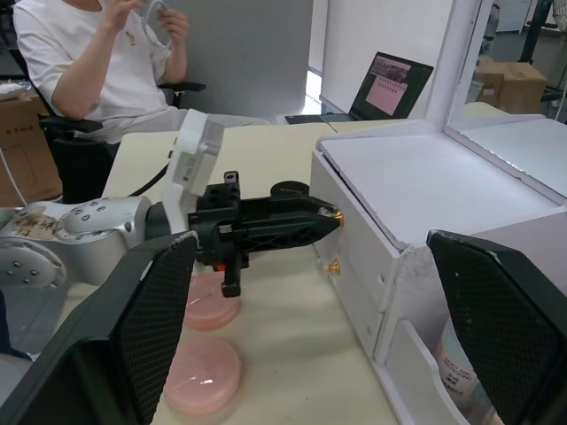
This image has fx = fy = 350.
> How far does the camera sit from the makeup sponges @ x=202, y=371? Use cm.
25.2 cm or so.
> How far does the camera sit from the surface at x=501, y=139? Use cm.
30.0 cm or so.
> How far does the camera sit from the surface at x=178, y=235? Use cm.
9.1 cm or so.
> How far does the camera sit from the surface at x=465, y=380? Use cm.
19.3 cm or so.
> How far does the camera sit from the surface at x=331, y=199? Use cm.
28.8 cm or so.
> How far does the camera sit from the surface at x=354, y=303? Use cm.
27.2 cm or so.
